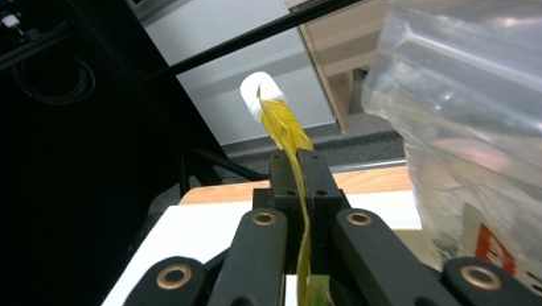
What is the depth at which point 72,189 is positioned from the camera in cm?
120.3

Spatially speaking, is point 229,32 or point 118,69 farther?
point 229,32

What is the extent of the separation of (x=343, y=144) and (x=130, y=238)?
1.18 meters

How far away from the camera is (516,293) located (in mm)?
51

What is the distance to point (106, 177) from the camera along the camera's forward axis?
1.33 meters

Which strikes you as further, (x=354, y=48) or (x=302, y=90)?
(x=302, y=90)

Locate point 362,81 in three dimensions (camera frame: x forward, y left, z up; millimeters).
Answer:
(1798, -575, 451)

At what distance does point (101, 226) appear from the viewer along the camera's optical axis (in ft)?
4.31

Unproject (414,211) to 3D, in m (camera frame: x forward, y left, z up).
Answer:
(0.315, -0.158, -0.065)

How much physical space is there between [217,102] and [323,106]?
58.3cm

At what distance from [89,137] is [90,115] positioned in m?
0.10

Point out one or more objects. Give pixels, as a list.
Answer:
- clear plastic bag (472, 115)
- flat yellow pouch (284, 128)

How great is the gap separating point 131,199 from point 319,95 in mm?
1077

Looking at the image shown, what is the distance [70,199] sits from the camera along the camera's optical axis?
119.9 cm

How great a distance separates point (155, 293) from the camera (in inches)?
2.03

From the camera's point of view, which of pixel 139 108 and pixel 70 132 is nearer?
pixel 70 132

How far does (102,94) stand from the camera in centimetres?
128.9

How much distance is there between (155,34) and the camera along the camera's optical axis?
1421 mm
